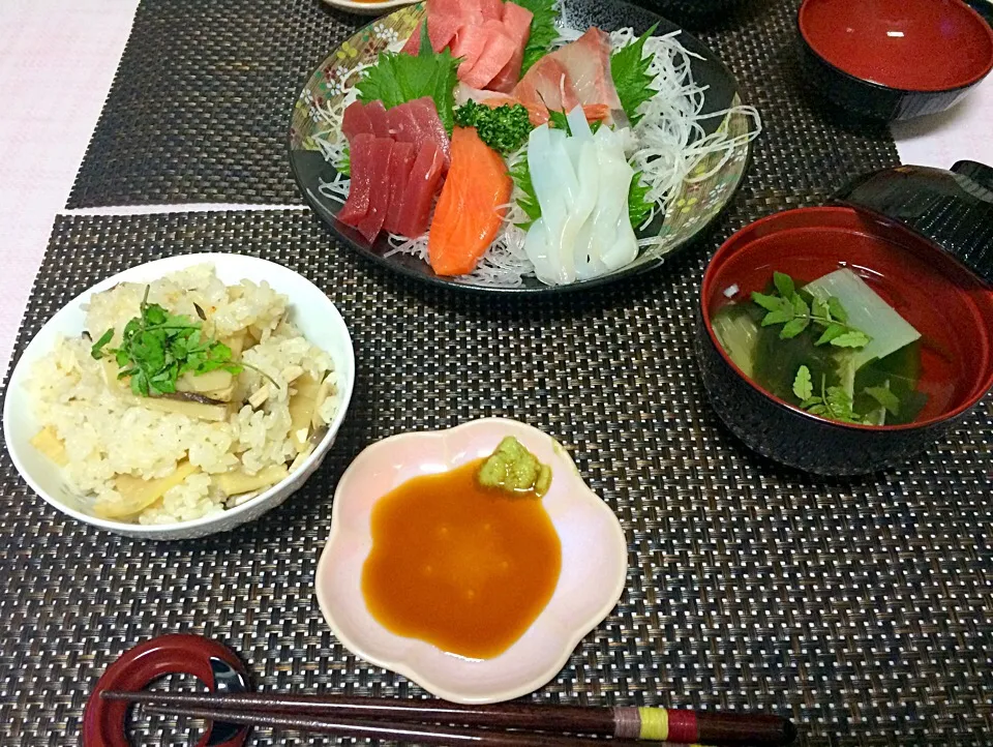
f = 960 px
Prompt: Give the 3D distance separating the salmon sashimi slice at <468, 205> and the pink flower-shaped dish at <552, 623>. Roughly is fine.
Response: roughly 18 cm

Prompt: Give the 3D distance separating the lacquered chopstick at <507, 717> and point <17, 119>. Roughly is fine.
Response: roughly 39 cm

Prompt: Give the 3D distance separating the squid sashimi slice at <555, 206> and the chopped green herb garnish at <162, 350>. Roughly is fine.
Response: roughly 17 cm

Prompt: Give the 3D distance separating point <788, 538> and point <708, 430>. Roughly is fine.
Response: roughly 5 cm

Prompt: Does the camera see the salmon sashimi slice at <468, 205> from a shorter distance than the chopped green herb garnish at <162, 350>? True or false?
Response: false

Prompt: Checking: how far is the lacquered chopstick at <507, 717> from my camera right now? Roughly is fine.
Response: roughly 30 cm

